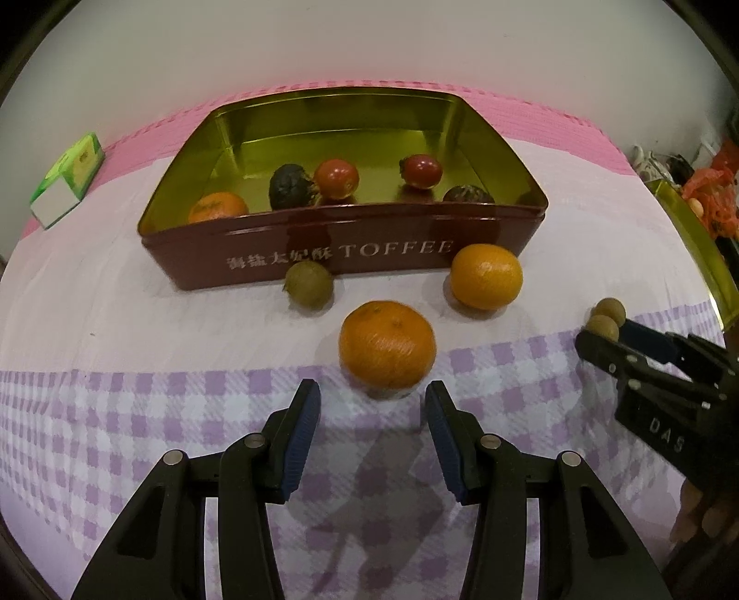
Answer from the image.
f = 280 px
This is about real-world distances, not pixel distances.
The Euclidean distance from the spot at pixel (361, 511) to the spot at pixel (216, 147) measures 12 inches.
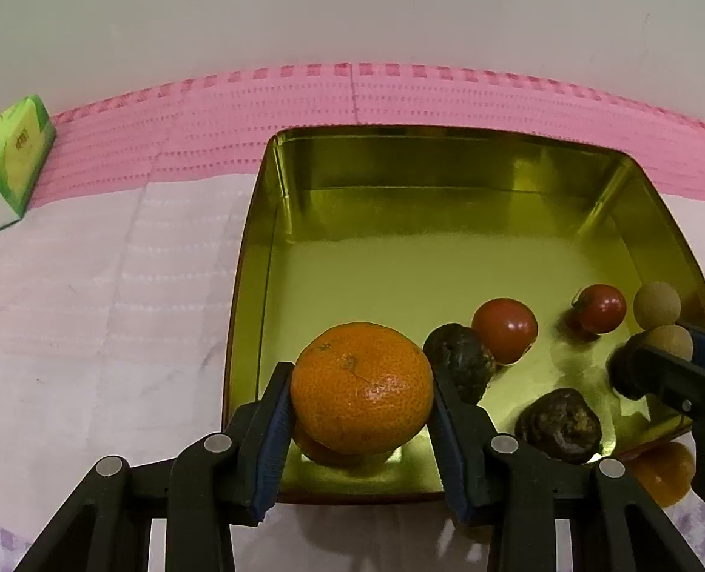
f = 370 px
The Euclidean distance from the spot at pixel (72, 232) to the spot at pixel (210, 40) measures 9 inches.
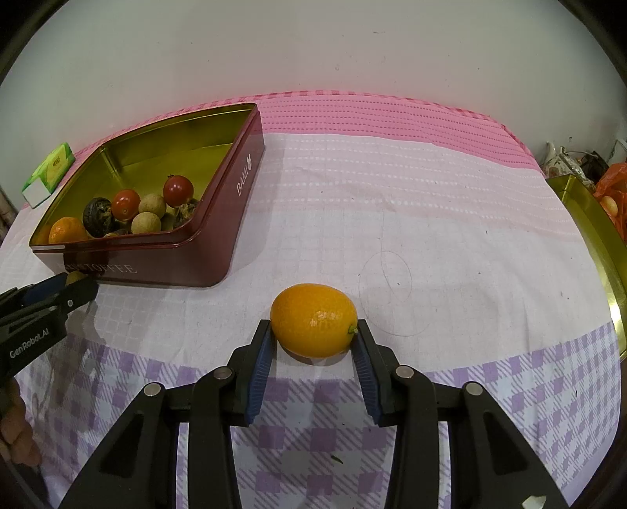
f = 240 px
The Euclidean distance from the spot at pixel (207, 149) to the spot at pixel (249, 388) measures 10 inches.
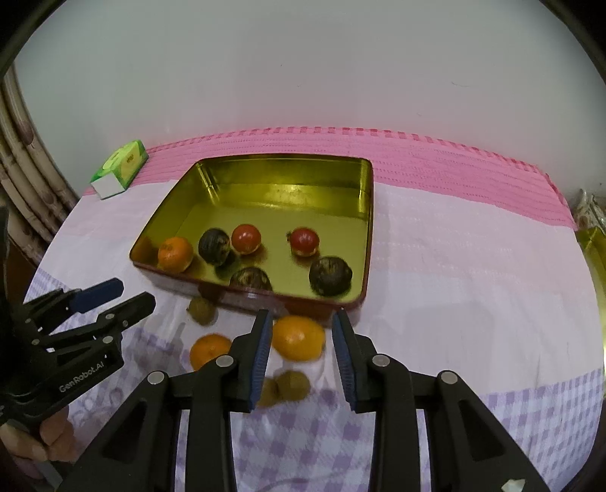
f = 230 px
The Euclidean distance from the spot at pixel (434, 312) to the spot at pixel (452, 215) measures 5 inches.
